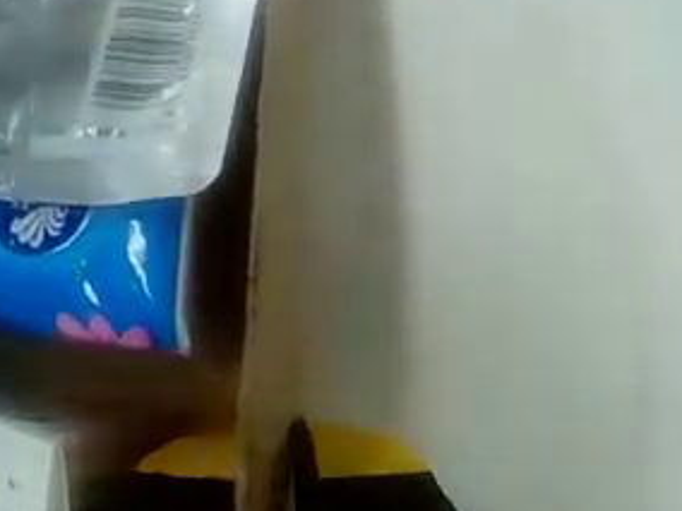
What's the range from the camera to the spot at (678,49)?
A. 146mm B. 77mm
A.
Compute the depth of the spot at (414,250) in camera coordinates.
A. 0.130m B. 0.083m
A.
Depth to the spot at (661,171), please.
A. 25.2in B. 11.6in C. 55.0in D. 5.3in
D.
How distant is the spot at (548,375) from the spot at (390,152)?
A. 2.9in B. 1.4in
A.
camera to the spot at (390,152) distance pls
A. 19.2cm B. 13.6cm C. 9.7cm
B.
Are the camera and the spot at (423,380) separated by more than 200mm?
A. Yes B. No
B.
